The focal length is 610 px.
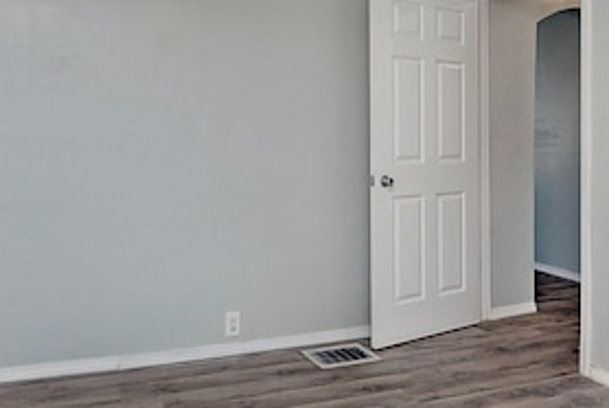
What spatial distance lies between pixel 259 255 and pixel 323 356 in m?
0.62

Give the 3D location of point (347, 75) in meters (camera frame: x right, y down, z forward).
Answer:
(0.24, -0.76, 3.49)

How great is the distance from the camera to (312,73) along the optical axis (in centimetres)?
340

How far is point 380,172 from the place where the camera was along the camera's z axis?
340 centimetres

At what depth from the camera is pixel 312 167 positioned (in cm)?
346

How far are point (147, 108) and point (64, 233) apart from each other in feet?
2.39

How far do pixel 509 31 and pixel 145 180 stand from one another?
98.7 inches

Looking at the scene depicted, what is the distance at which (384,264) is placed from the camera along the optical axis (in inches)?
137

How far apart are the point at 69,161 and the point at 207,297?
3.29 ft

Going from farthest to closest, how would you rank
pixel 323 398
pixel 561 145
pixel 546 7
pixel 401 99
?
pixel 561 145, pixel 546 7, pixel 401 99, pixel 323 398

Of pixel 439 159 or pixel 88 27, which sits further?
pixel 439 159

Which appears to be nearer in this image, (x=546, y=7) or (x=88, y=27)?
(x=88, y=27)

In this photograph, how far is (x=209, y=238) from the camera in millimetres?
3254

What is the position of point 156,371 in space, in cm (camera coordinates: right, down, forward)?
(-74, 80, 313)

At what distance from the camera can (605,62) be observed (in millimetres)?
2926

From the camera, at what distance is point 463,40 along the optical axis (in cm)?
365

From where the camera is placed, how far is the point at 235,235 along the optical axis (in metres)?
3.31

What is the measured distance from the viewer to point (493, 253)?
4058 millimetres

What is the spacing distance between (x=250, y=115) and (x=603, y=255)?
6.14ft

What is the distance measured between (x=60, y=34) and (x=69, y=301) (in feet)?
4.26

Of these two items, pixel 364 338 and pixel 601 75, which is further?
pixel 364 338

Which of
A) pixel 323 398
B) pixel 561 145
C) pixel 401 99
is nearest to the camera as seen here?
pixel 323 398

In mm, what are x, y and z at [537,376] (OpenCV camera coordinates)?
(1116, 801, 3170)
